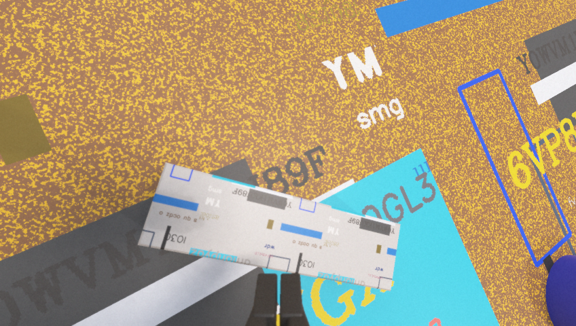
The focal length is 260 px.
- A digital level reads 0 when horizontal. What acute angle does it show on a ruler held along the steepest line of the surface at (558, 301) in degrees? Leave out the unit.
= 90
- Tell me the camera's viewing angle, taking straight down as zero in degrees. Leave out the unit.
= 18
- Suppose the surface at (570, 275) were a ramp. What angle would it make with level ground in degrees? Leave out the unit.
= 90
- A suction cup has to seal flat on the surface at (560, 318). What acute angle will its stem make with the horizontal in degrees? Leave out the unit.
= 0
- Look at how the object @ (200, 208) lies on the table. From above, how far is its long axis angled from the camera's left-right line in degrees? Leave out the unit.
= 14
